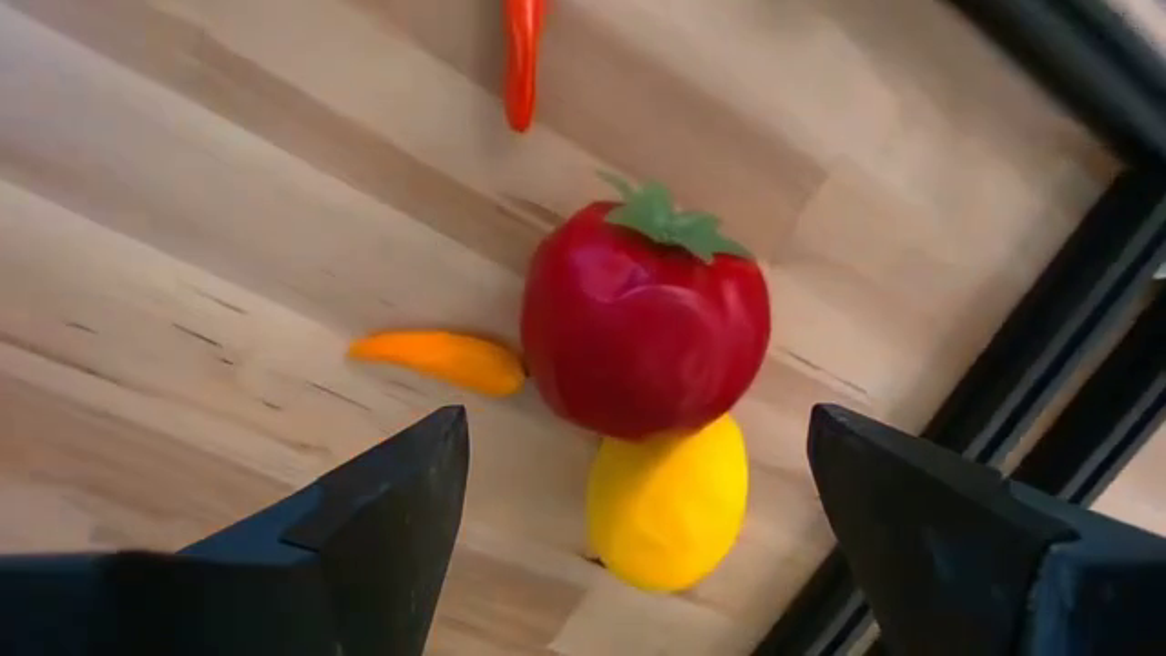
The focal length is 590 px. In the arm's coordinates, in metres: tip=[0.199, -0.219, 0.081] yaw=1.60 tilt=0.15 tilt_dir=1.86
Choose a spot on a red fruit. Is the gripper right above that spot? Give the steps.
Red fruit: pixel (645, 303)
Where the gripper would land: (614, 356)
Error right in the image ~ 0.006 m
Error up in the image ~ 0.014 m
Image right, in the arm's axes = (cos(yaw), sin(yaw)) = (cos(1.60), sin(1.60)) = (-0.029, 1.000)
Image up, in the arm's axes = (-sin(yaw), cos(yaw)) = (-1.000, -0.029)
Move = error right * image right + error up * image up = 0.006 * (-0.029, 1.000) + 0.014 * (-1.000, -0.029) = (-0.014, 0.006) m
Target = tip + move = (0.199, -0.219) + (-0.014, 0.006) = (0.185, -0.213) m
Length of the move = sqrt((-0.014)**2 + 0.006**2) = 0.015 m
Lined up (within 0.02 m)? 0.015 < 0.02, so yes
